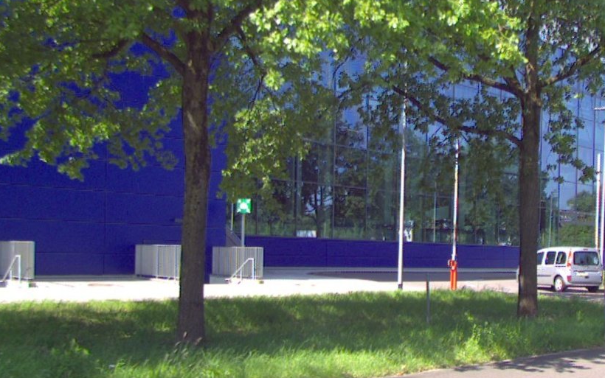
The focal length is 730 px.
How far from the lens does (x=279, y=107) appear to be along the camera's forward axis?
1816 centimetres

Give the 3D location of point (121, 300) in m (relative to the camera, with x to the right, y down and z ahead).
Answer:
(-4.17, 2.46, 16.79)

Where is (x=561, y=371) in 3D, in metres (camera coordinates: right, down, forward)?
(3.17, 2.15, 8.73)

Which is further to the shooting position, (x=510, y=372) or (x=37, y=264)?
(x=37, y=264)

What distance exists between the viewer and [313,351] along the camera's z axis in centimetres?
913

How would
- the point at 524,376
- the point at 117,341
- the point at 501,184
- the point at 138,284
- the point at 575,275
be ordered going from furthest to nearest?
the point at 575,275
the point at 138,284
the point at 501,184
the point at 117,341
the point at 524,376

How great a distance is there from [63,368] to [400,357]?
12.7 feet

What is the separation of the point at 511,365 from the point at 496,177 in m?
10.2

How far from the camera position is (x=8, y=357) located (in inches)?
318

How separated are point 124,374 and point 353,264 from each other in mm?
35454

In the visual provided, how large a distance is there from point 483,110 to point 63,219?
14443 millimetres

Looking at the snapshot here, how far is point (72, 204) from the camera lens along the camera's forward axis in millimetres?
24479

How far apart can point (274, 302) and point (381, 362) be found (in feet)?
30.6

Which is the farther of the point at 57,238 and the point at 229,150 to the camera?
the point at 57,238

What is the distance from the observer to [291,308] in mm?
17055

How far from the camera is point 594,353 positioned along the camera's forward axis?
33.8 ft

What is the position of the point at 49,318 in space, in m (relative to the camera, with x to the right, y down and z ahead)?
(-4.60, 2.29, 13.31)

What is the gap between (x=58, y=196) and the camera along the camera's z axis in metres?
24.2

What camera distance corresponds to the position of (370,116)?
1822 centimetres

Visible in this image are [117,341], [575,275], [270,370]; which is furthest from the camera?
[575,275]

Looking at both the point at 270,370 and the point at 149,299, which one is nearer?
the point at 270,370

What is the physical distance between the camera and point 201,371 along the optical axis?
23.6 feet

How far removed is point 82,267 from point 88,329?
12.3m
